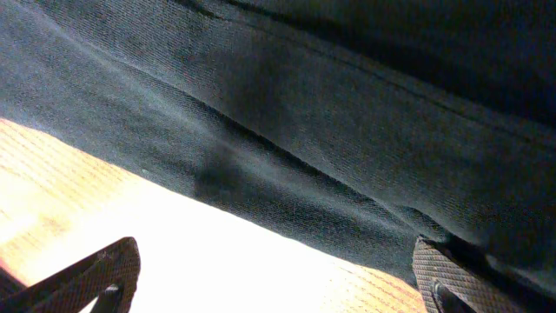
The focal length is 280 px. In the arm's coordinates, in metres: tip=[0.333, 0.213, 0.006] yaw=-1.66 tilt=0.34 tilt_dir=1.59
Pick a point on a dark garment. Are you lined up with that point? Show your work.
Dark garment: at (344, 118)
Where the gripper would land: (294, 216)
Offset right in the image ≈ 0.015 m
Offset up in the image ≈ 0.046 m
Image right, in the arm's axes = (cos(yaw), sin(yaw)) = (cos(-1.66), sin(-1.66)) = (-0.089, -0.996)
Image up, in the arm's axes = (-sin(yaw), cos(yaw)) = (0.996, -0.089)
Move = offset right · image right + offset up · image up = 0.015 · (-0.089, -0.996) + 0.046 · (0.996, -0.089) = (0.044, -0.019) m
Goal = tip + move = (0.333, 0.213) + (0.044, -0.019) = (0.377, 0.194) m
Length of the move = √(0.044² + (-0.019)²) = 0.048 m
Lined up (within 0.02 m)? 0.048 ≥ 0.02, so no
